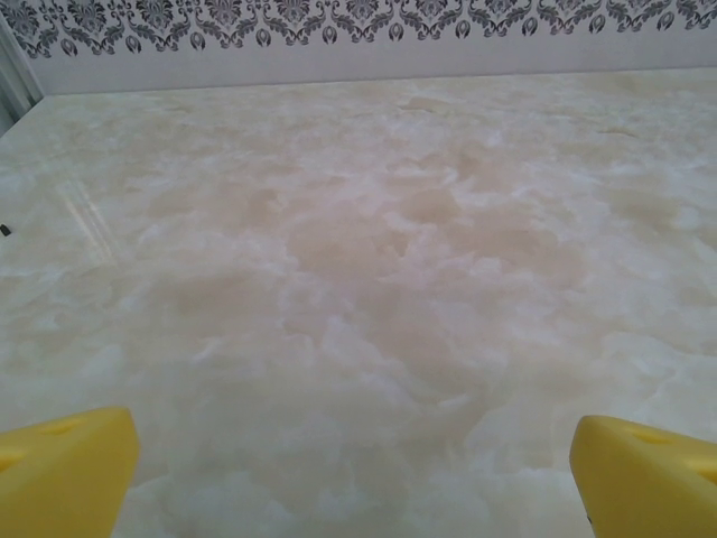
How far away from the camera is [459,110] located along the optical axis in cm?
37.1

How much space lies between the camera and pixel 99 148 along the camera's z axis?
35.3 cm

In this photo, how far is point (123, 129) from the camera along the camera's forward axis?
0.375 metres

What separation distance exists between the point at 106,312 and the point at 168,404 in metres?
0.072

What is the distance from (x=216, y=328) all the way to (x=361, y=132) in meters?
0.204

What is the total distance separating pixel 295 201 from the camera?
0.292 meters

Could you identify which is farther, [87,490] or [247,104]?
[247,104]

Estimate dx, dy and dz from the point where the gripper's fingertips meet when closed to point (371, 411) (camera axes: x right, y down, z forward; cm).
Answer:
(0.8, 2.5, 9.3)

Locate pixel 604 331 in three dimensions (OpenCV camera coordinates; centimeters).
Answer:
(12.1, 2.8, 20.9)

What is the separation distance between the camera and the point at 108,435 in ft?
0.277

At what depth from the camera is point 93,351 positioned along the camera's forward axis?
0.215m

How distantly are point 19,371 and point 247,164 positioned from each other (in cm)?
19.2

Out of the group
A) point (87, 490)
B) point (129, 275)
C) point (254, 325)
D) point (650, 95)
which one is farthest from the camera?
point (650, 95)

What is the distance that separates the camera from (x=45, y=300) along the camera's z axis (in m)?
0.240

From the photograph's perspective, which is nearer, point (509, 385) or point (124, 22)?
point (509, 385)

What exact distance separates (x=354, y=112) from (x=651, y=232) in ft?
0.784

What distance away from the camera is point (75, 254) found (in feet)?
0.870

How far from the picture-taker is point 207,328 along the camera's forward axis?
0.728ft

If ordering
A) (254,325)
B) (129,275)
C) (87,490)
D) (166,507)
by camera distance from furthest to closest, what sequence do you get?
(129,275), (254,325), (166,507), (87,490)

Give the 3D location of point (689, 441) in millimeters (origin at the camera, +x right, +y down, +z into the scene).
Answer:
(60, 30, 78)

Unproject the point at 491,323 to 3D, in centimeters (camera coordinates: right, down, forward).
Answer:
(6.9, 2.5, 21.6)

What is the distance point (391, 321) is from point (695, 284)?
0.161 m

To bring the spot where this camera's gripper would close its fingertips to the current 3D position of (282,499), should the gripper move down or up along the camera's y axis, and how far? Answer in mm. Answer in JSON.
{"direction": "down", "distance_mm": 51}

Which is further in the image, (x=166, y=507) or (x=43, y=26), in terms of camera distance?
(x=43, y=26)

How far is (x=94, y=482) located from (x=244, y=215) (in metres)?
0.218

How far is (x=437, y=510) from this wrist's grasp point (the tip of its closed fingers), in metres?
0.089

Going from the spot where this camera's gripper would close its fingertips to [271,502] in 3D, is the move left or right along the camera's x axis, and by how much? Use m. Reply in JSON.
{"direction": "left", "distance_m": 0.031}
